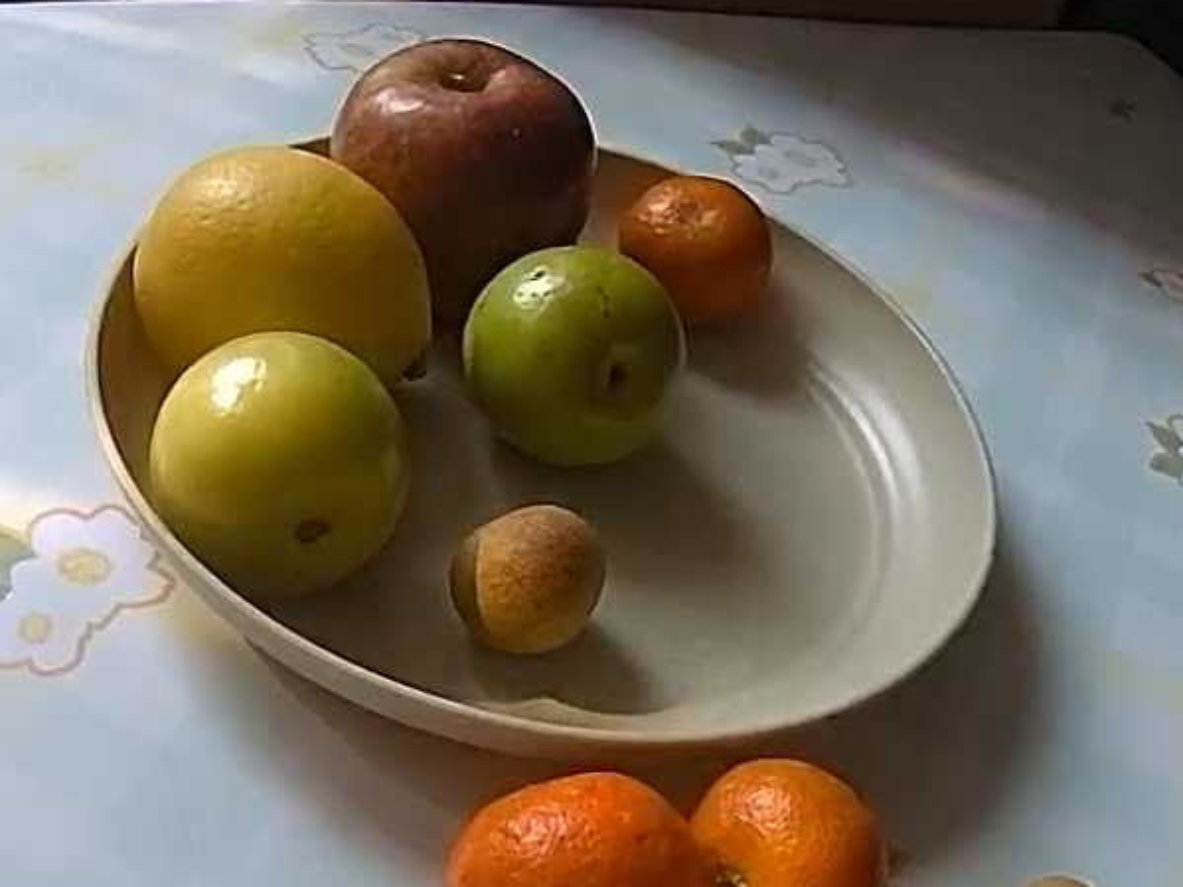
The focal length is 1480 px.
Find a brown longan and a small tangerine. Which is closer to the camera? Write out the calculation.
Brown longan: pixel (526, 577), depth ≈ 26.6 cm
Small tangerine: pixel (698, 245), depth ≈ 35.2 cm
Compare the depths: 26.6 < 35.2
Answer: brown longan
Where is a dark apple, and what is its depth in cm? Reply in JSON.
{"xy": [467, 143], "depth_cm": 30.6}
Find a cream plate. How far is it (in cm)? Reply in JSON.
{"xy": [832, 558], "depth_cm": 32.8}
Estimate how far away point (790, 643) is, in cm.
30.7
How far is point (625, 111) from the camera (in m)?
0.460
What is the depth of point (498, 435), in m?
0.325
